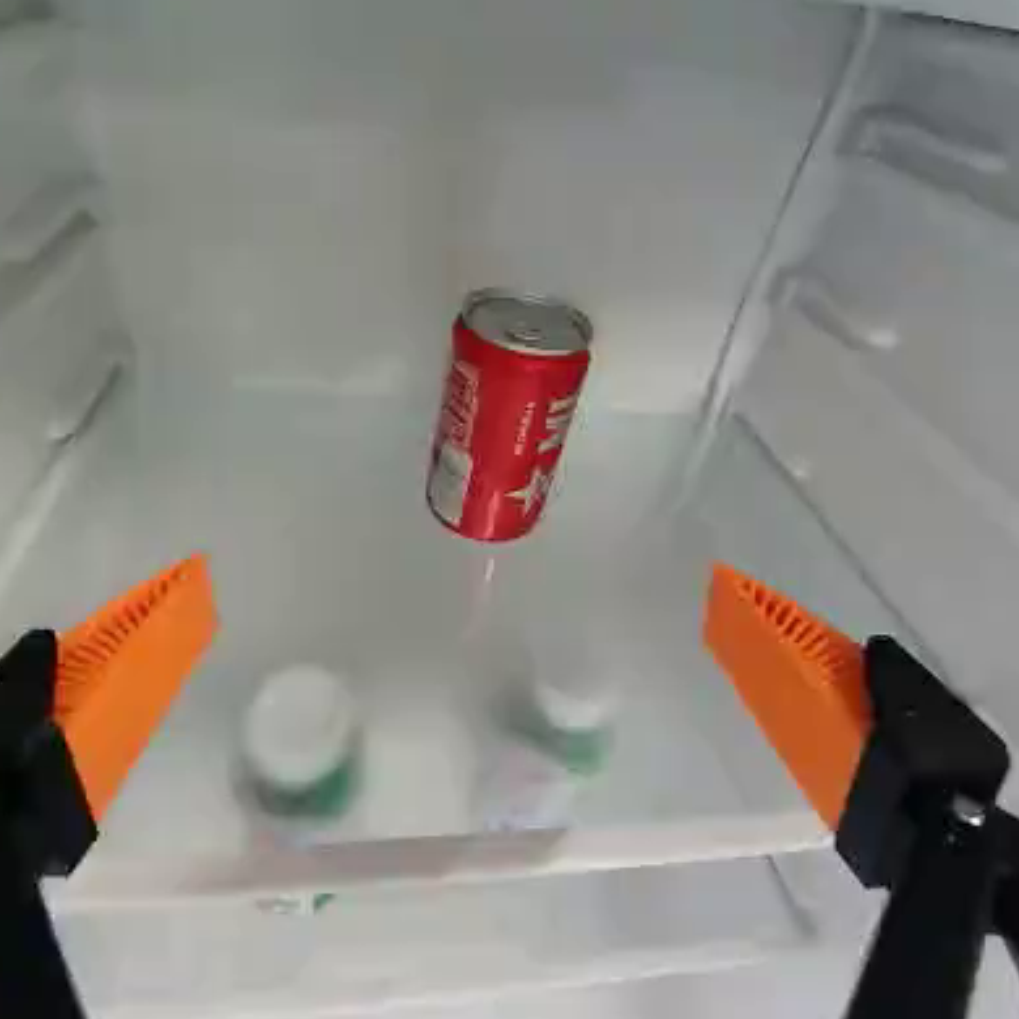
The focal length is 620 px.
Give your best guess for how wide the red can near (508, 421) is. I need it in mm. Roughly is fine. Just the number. 54
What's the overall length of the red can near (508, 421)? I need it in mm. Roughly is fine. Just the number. 114
